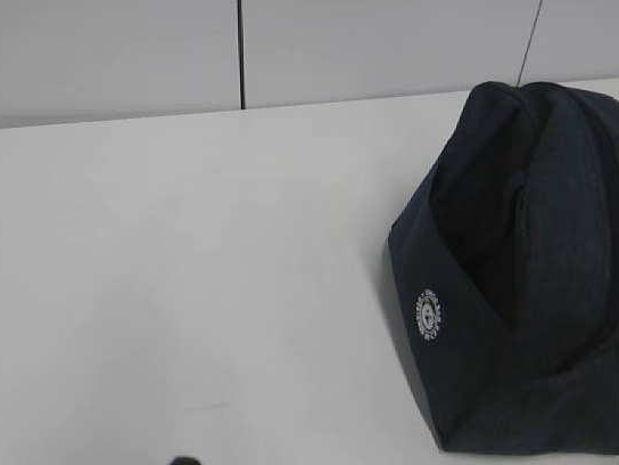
The camera's distance to point [593, 54] comes out to 65.1 cm.
Of the two, point [398, 315] and point [117, 88], the farther is point [117, 88].
Comparing point [240, 29] with point [597, 15], the nearer to the camera is point [240, 29].
The estimated depth of point [421, 48] from the camera is 59.1 cm.
Straight-line distance, point [593, 54] to point [597, 15]: 5.2 cm.
The camera is separated from point [261, 30] by 53.5 cm.
